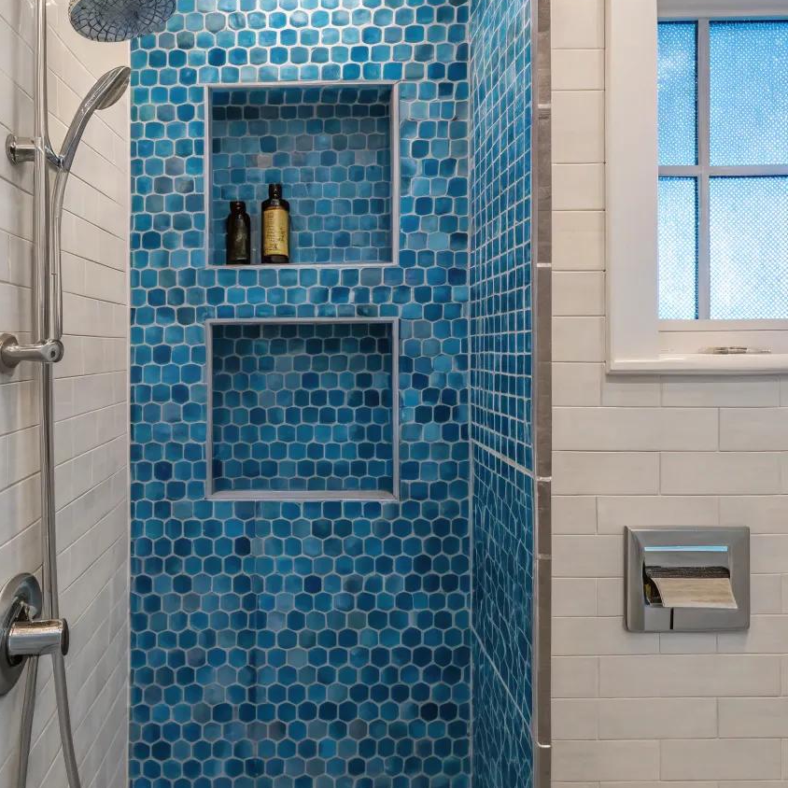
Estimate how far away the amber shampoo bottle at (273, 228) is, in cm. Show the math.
Opposite edges: (275, 182), (275, 264)
Actual span ≈ 19.9 cm
Span in pixels = 264 - 182 = 82 px
Focal length ≈ 770 px
Depth = focal length × actual span / span in pixels = 770 × 19.9 / 82 = 186.9 cm
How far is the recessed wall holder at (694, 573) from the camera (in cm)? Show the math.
Opposite edges: (623, 580), (749, 580)
Actual span ≈ 20.7 cm
Span in pixels = 749 - 623 = 126 px
Depth = focal length × actual span / span in pixels = 770 × 20.7 / 126 = 126.5 cm
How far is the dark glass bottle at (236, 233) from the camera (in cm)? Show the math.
Opposite edges: (238, 200), (238, 265)
Actual span ≈ 16.2 cm
Span in pixels = 265 - 200 = 65 px
Depth = focal length × actual span / span in pixels = 770 × 16.2 / 65 = 191.9 cm
